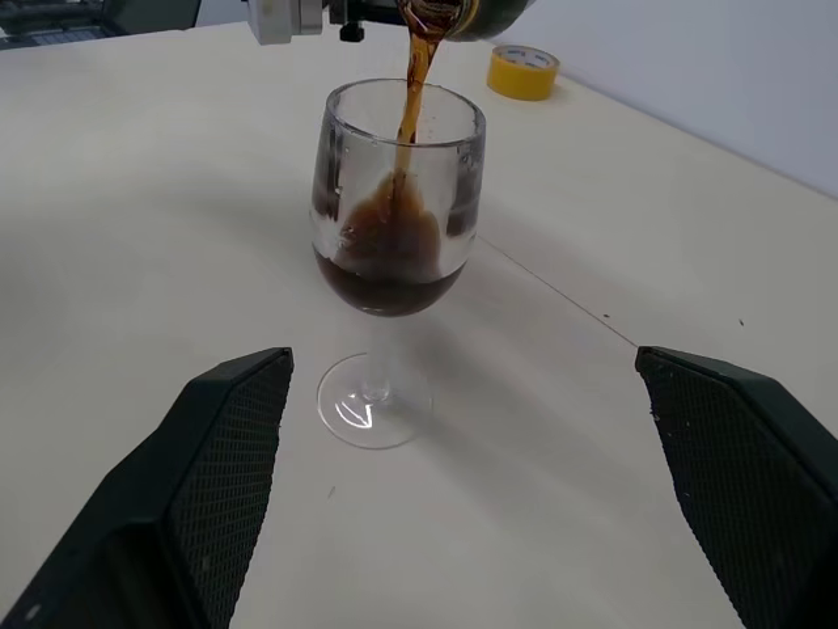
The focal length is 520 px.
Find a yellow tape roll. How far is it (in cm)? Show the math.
Location: (521, 71)
Endpoints: (489, 65), (554, 80)
Size in pixels = sqrt((554 - 489)^2 + (80 - 65)^2) = 67 px
Actual size ≈ 8.5 cm
Depth = focal length * actual size / size in pixels = 520 * 8.5 / 67 = 66.0 cm
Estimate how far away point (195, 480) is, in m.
0.06
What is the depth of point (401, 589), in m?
0.22
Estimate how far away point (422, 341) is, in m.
0.33
